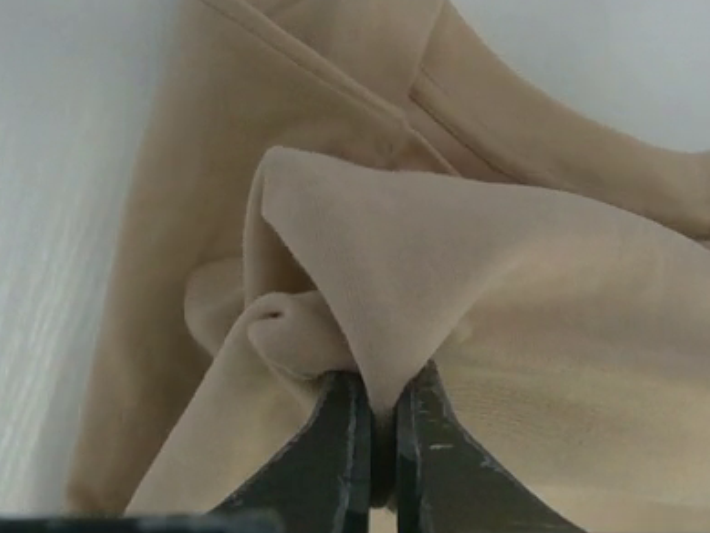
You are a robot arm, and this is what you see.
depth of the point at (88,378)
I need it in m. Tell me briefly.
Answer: 0.238 m, roughly.
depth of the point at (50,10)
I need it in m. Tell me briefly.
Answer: 0.217 m, roughly.
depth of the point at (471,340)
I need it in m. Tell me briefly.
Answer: 0.152 m, roughly.
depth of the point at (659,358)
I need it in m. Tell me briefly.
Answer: 0.176 m, roughly.
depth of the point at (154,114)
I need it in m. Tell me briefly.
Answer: 0.231 m, roughly.
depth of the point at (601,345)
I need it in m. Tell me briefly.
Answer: 0.168 m, roughly.
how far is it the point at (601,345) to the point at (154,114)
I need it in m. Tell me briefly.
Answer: roughly 0.141 m
